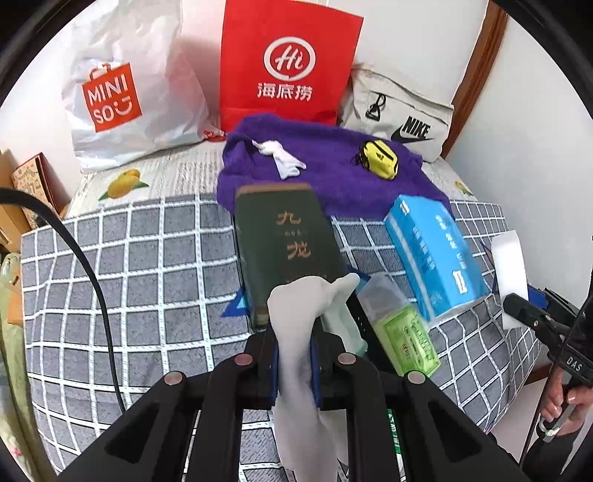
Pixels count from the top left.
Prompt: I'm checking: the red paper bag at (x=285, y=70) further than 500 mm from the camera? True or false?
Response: False

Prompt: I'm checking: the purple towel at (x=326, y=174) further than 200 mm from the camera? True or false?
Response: True

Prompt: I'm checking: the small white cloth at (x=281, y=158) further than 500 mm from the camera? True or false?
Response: False

